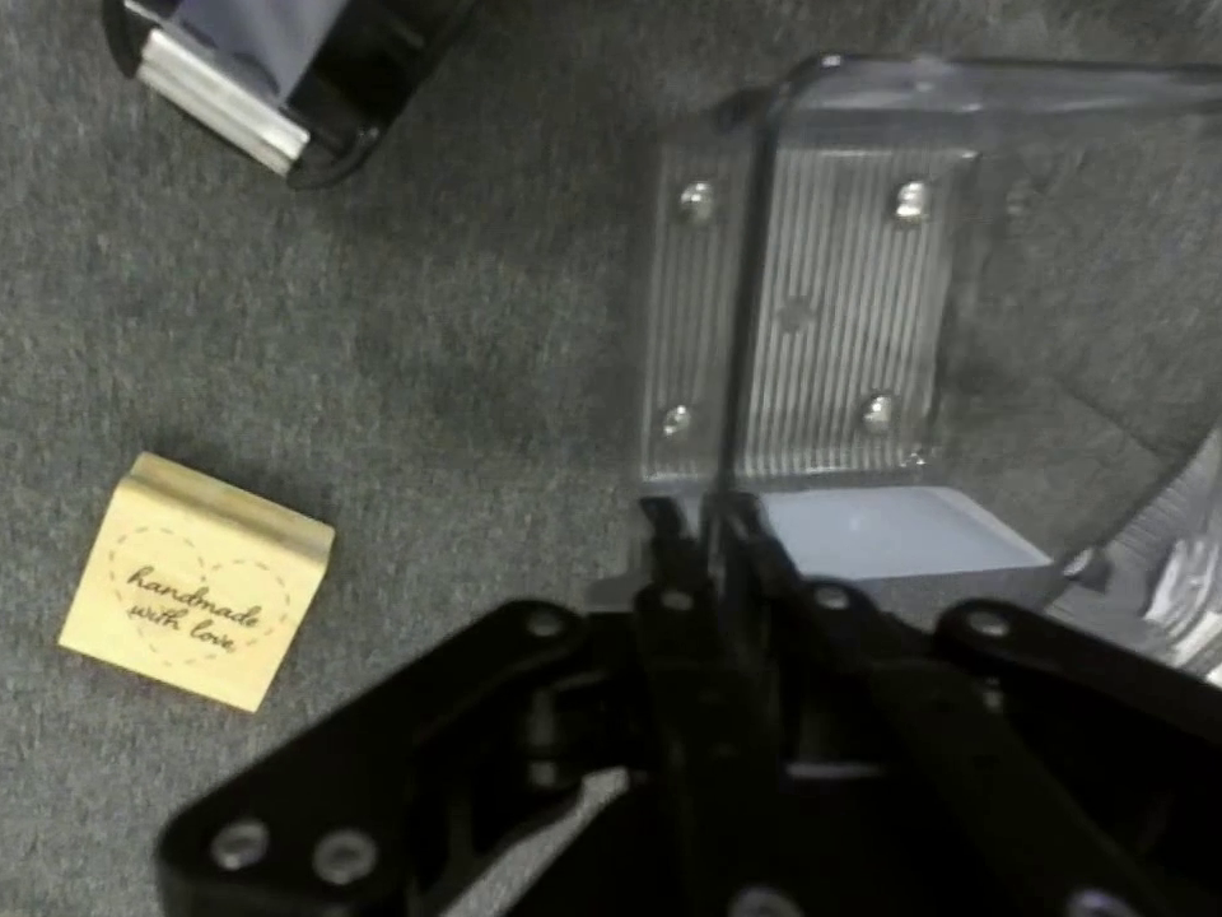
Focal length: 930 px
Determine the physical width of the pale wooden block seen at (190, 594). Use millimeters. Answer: approx. 55 mm
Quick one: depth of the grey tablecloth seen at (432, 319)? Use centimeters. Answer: approx. 23.1 cm
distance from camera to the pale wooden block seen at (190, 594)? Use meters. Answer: approx. 0.240 m
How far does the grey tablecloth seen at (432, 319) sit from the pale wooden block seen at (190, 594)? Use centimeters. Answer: approx. 9.4 cm
